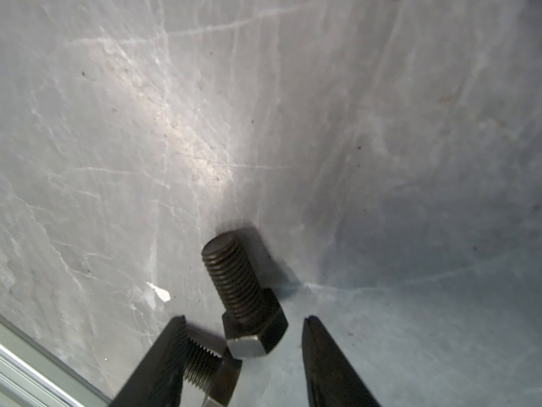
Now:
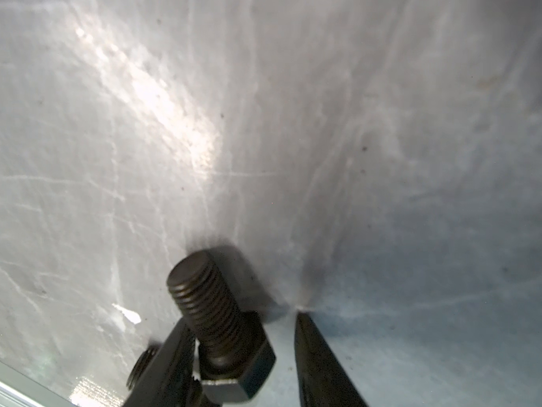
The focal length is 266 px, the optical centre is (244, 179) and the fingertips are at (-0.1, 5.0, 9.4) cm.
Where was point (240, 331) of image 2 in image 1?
[260, 297]
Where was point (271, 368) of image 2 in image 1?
[284, 332]
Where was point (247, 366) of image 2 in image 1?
[265, 325]
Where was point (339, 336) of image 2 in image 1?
[342, 313]
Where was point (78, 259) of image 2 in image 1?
[123, 240]
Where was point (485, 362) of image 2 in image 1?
[467, 336]
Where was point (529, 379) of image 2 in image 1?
[506, 353]
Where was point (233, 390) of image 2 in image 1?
[253, 345]
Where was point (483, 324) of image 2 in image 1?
[462, 299]
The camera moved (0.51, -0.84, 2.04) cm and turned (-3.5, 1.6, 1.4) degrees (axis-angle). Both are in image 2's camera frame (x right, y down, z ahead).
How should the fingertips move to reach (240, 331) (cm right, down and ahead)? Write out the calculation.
Same point in image 1: (260, 297)
Lens distortion: small
Without the rotation = (260, 297) rotated by (3.5, -1.6, -1.4) degrees = (255, 278)
Disparity in y = 278 − 331 = -53 px
Pixels from centre = 278 − 179 = 99 px
Depth = (focal length × move down − pixels from centre × move ahead) / disparity = (266 × (-0.84) − 99 × 2.04) / (-53) = (-223.44 − 201.96) / (-53) = -425.4 / (-53) = 8.0 cm
Right of the camera ≈ -0.1 cm
Down from the camera ≈ 4.3 cm
From the fingertips = (right, down, depth) − fingertips = (-0.1, 4.3, 8.0) − (-0.1, 5.0, 9.4) = (0.0, -0.7, -1.4) cm
If I closed now, would that point be between the fingertips? maybe
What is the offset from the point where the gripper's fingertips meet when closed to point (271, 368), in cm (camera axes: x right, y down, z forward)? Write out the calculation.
Same point in image 1: (284, 332)
Lens distortion: small
Without the rotation = (284, 332) rotated by (3.5, -1.6, -1.4) degrees = (279, 310)
Disparity in y = 310 − 368 = -58 px
Pixels from centre = 310 − 179 = 131 px
Depth = (focal length × move down − pixels from centre × move ahead) / disparity = (266 × (-0.84) − 131 × 2.04) / (-58) = (-223.44 − 267.24) / (-58) = -490.68 / (-58) = 8.5 cm
Right of the camera ≈ 0.9 cm
Down from the camera ≈ 5.6 cm
From the fingertips = (right, down, depth) − fingertips = (0.9, 5.6, 8.5) − (-0.1, 5.0, 9.4) = (1.0, 0.6, -0.9) cm
If I closed now, would that point be between the fingertips? yes
